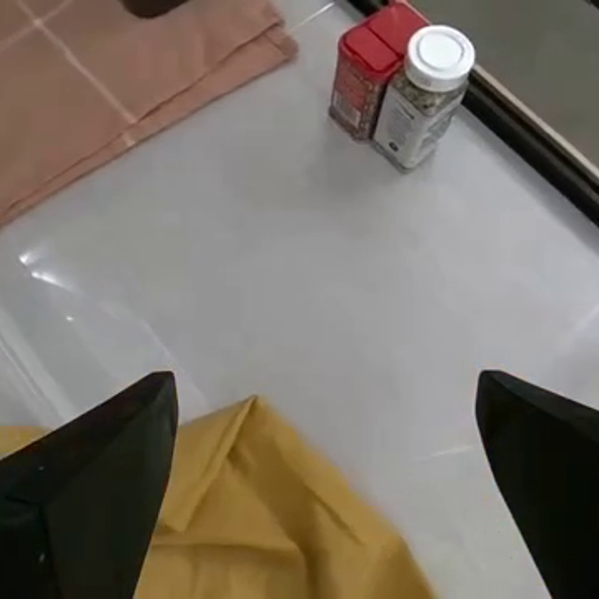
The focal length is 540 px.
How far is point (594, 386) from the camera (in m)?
0.394
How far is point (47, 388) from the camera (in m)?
0.385
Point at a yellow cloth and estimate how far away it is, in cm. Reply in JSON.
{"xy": [268, 533], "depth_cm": 34.3}
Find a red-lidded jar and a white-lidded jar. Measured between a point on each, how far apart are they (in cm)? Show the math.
Red-lidded jar: pixel (373, 44), depth ≈ 38.7 cm
White-lidded jar: pixel (428, 85), depth ≈ 35.6 cm
Gap in the image plane ≈ 5.2 cm
Depth gap = 38.7 - 35.6 = 3.1 cm
Straight-line distance = sqrt(gap in the image plane^2 + depth gap^2) = sqrt(5.2^2 + 3.1^2) = 6.1 cm
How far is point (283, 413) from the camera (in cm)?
38.4
